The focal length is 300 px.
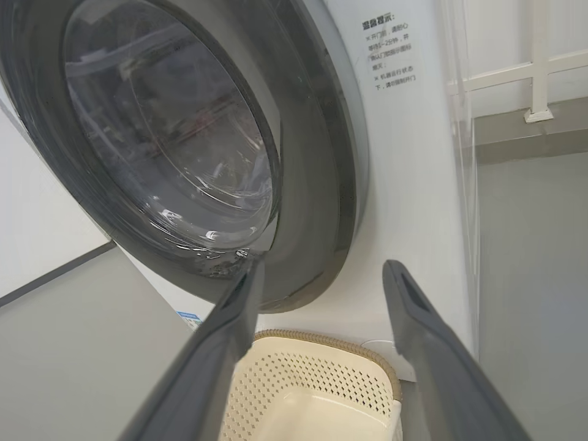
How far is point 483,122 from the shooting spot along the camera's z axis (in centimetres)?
80.2

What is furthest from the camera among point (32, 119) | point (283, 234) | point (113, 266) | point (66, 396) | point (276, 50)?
point (113, 266)

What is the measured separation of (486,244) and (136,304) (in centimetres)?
98.4

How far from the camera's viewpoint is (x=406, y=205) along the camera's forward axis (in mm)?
258

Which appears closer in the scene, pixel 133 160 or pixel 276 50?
pixel 276 50

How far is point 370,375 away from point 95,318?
952 millimetres

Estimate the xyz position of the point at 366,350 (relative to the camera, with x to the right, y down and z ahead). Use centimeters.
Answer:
(9.5, 17.0, 38.5)

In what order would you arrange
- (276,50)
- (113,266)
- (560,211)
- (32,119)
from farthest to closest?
(113,266)
(560,211)
(32,119)
(276,50)

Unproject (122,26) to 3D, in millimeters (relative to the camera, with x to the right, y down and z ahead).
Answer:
(-159, -181, 281)

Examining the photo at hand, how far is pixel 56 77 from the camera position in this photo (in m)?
0.344

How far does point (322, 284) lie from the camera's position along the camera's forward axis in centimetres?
30.4

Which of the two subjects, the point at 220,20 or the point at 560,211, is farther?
the point at 560,211

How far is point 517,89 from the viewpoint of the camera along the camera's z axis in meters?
0.717

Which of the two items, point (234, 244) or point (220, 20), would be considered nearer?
point (220, 20)

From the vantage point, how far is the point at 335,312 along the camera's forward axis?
402 mm

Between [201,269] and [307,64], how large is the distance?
33.2 cm

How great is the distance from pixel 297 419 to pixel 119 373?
50.1 centimetres

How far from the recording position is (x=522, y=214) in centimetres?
60.8

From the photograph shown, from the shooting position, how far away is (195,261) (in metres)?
0.443

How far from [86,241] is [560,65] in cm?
186.4

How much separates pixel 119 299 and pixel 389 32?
1.126 m

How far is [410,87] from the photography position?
203 millimetres

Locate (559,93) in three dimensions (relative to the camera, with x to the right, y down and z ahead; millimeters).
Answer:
(688, -330, 713)
